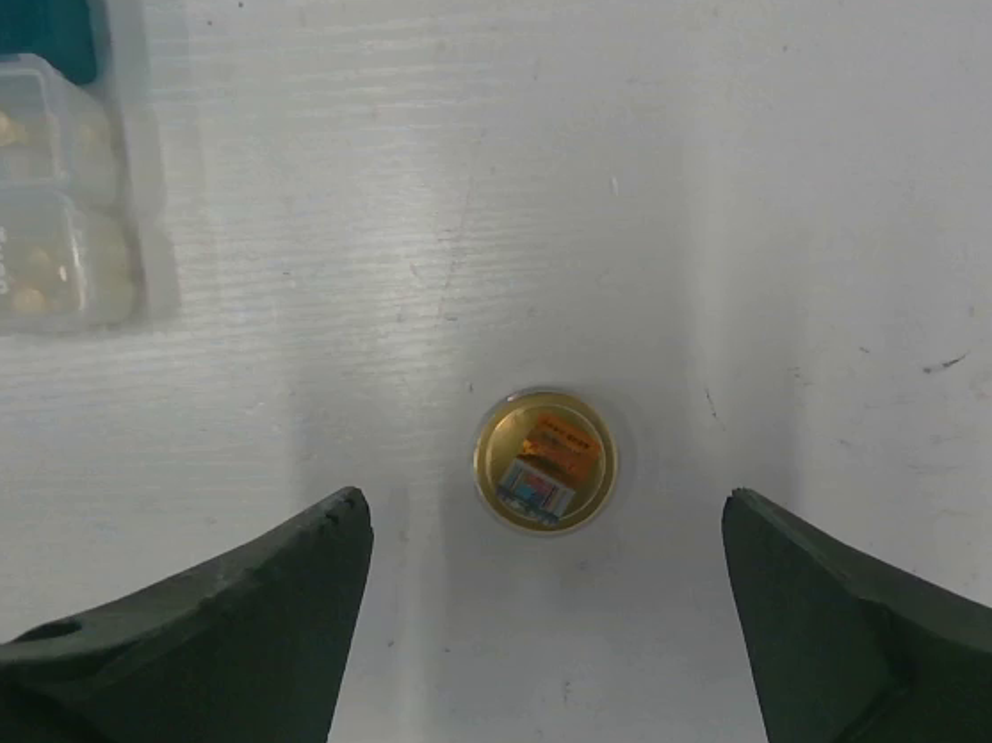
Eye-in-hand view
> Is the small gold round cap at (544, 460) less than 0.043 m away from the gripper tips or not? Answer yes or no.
Yes.
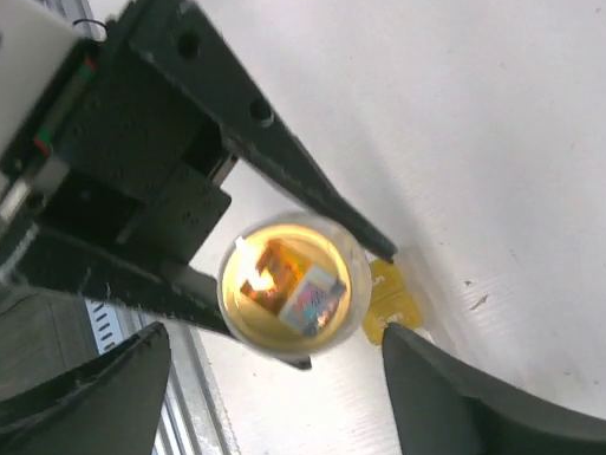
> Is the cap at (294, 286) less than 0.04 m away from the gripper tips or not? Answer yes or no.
Yes.
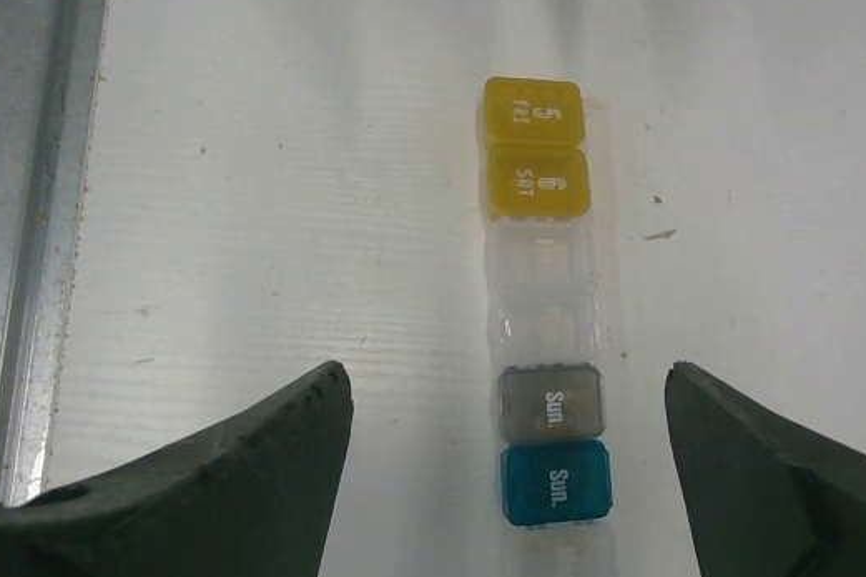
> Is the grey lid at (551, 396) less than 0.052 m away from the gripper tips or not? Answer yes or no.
No.
